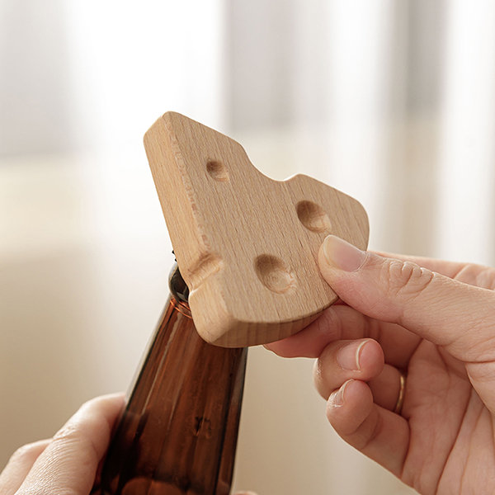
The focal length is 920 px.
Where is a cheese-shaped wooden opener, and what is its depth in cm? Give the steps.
Location: (245, 234)
Edges: (161, 119), (308, 322)
Span in the image = √((308 - 161)² + (322 - 119)²) = 251 px
True span ≈ 7.0 cm
Depth = focal length × true span / span in the image = 920 × 7.0 / 251 = 25.7 cm
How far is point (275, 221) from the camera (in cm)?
26.6
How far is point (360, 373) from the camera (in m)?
0.30
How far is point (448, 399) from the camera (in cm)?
34.5
